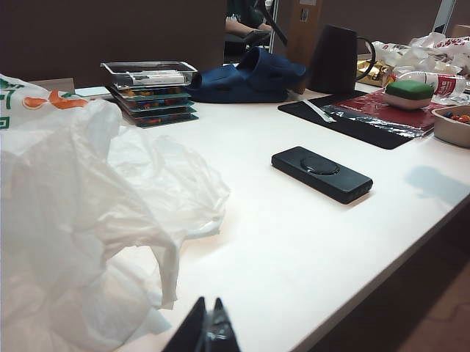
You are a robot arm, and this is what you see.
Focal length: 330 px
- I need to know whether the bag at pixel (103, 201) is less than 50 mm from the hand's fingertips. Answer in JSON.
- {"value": false}
